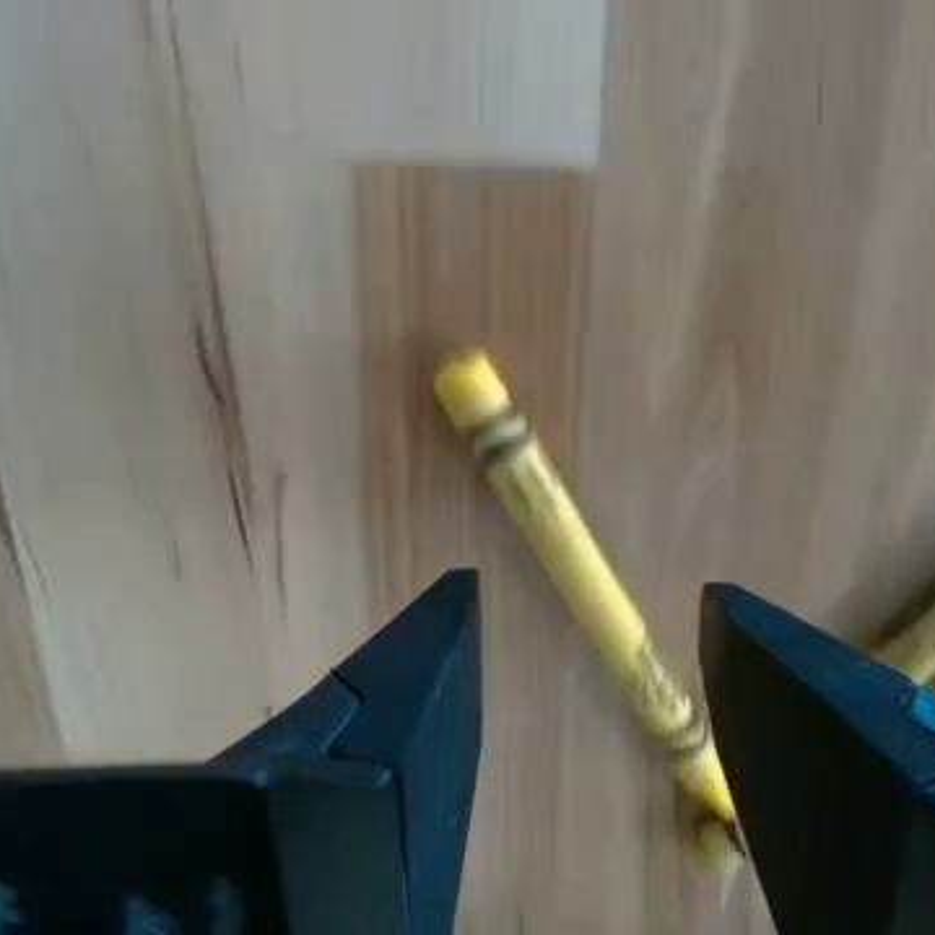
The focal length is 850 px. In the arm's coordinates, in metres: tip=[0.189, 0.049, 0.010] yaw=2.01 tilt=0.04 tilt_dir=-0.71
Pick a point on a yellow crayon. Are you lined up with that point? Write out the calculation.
Yellow crayon: pixel (559, 544)
Going straight down, the gripper lands at: (610, 541)
Gap right in the image: about -0.008 m
Gap up in the image: about 0.000 m
Image right, in the arm's axes = (cos(yaw), sin(yaw)) = (cos(2.01), sin(2.01)) = (-0.425, 0.905)
Image up, in the arm's axes = (-sin(yaw), cos(yaw)) = (-0.905, -0.425)
Move = gap right * image right + gap up * image up = -0.008 * (-0.425, 0.905) + 0.000 * (-0.905, -0.425) = (0.003, -0.007) m
Goal = tip + move = (0.189, 0.049) + (0.003, -0.007) = (0.192, 0.042) m
Distance to move = sqrt(0.003^2 + (-0.007)^2) = 0.008 m
Lined up (within 0.02 m)? 0.008 < 0.02, so yes
